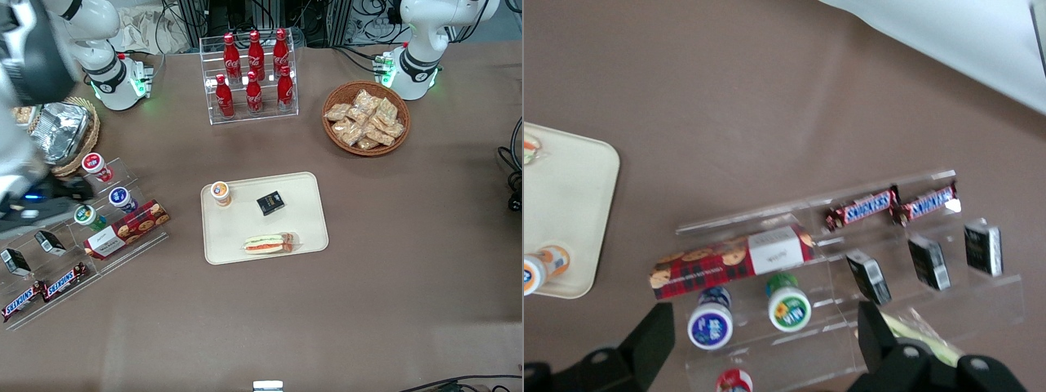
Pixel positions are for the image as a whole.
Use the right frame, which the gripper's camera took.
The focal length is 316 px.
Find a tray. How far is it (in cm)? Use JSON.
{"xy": [573, 196], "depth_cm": 51.1}
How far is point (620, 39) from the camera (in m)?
0.503
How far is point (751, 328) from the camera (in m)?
0.577
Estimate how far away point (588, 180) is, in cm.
51.2
